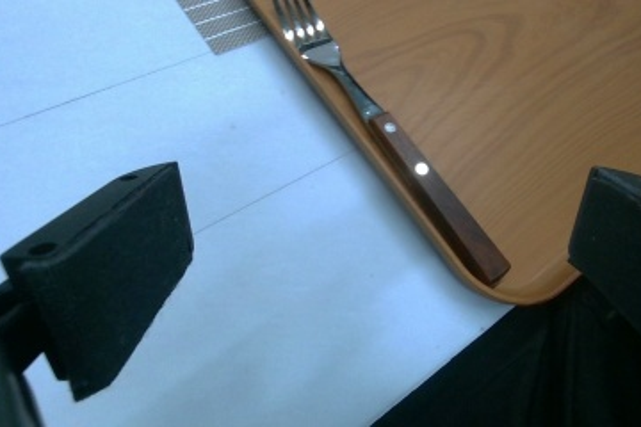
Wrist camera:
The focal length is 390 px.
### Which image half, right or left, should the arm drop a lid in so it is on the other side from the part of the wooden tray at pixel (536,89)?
left

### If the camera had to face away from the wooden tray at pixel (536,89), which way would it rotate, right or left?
left

